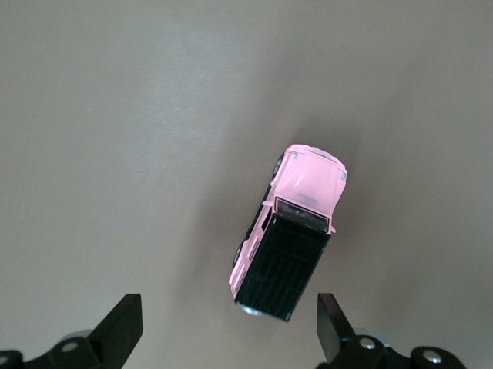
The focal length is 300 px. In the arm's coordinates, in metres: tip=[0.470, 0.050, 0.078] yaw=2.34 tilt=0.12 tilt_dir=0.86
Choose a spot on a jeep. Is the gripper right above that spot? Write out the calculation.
Jeep: at (289, 231)
Where the gripper would land: (235, 240)
Offset right in the image ≈ 0.038 m
Offset up in the image ≈ 0.025 m
Image right, in the arm's axes = (cos(yaw), sin(yaw)) = (cos(2.34), sin(2.34)) = (-0.696, 0.718)
Image up, in the arm's axes = (-sin(yaw), cos(yaw)) = (-0.718, -0.696)
Move = offset right × image right + offset up × image up = 0.038 × (-0.696, 0.718) + 0.025 × (-0.718, -0.696) = (-0.044, 0.010) m
New position = tip + move = (0.470, 0.050) + (-0.044, 0.010) = (0.426, 0.060) m
Length of the move = √((-0.044)² + 0.010²) = 0.045 m
Lined up (within 0.02 m)? 0.045 ≥ 0.02, so no
